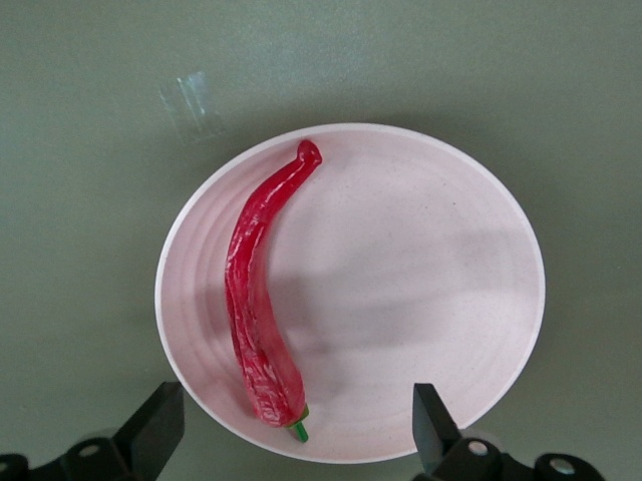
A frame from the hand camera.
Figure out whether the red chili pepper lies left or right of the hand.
left
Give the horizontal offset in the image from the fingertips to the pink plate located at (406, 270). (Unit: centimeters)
5.5 right
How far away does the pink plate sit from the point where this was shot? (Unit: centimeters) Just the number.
21.1
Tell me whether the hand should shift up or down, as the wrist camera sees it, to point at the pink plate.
up
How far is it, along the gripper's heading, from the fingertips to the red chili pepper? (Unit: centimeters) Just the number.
3.9
